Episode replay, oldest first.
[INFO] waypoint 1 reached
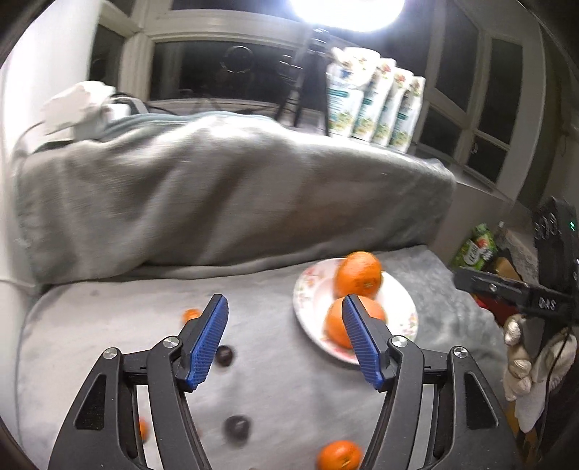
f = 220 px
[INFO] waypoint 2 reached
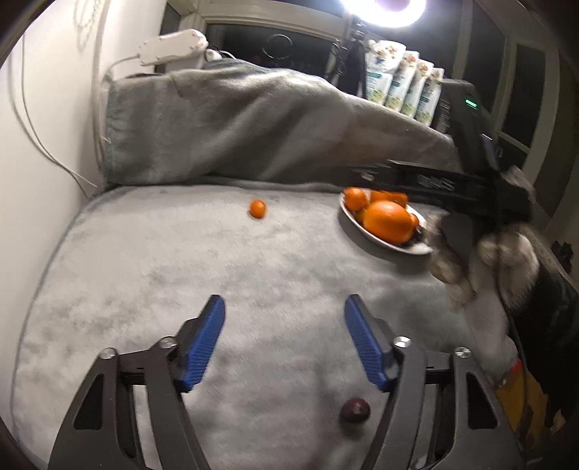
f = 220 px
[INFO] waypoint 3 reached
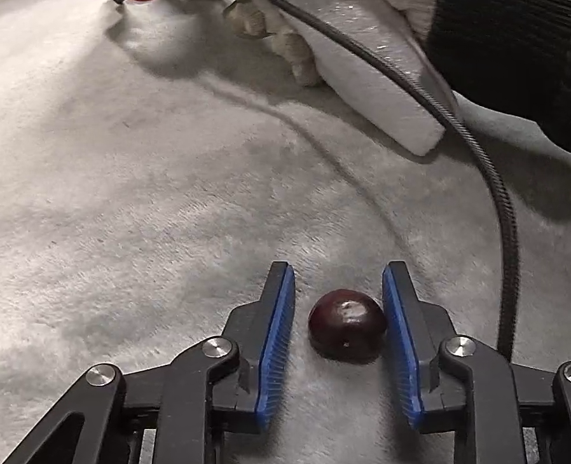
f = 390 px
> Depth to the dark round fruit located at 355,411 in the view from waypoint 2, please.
12.6 cm
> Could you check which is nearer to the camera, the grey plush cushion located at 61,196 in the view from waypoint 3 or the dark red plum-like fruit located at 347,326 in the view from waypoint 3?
the dark red plum-like fruit
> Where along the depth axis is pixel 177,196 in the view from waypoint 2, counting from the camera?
32.2 cm
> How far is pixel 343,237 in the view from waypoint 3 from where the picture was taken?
14.5 cm
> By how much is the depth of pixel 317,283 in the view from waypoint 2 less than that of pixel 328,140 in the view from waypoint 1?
4.5 cm
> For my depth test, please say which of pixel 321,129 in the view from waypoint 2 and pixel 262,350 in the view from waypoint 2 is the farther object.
pixel 321,129 in the view from waypoint 2
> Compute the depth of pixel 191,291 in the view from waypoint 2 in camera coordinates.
20.3 cm
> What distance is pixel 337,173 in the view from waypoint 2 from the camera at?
17.4 cm
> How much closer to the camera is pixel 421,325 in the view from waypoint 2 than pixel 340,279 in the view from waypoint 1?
7.6 cm
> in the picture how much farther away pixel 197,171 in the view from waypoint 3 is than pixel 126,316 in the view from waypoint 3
3.7 cm
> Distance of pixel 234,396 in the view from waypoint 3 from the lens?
7.7 cm
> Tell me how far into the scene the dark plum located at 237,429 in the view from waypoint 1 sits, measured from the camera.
14.3 cm
